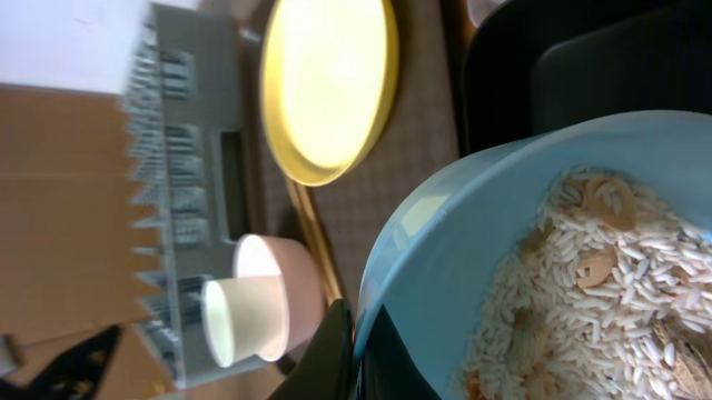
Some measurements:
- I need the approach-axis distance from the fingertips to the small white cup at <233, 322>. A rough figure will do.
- 15 centimetres
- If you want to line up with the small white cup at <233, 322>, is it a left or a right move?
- left
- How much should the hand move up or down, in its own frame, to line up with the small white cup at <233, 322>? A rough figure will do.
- down by 14 centimetres
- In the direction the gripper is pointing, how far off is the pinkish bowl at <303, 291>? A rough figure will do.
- 18 centimetres
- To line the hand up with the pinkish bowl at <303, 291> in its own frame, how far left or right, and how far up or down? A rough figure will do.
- left by 4 centimetres / down by 13 centimetres
